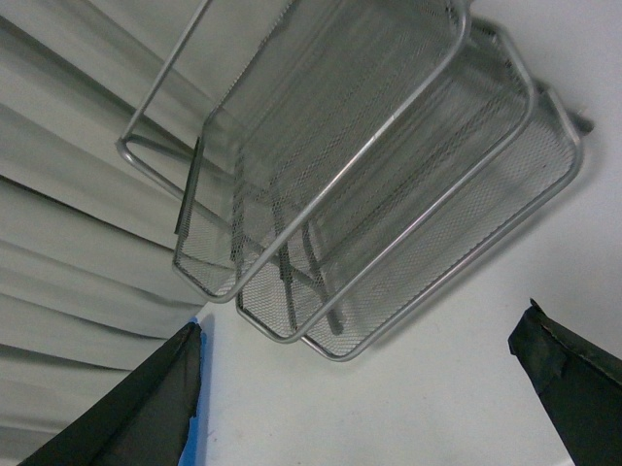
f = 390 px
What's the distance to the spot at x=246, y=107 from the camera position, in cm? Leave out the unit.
56.1
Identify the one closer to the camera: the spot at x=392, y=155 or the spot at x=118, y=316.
spot at x=392, y=155
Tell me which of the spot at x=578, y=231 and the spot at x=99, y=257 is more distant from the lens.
spot at x=99, y=257
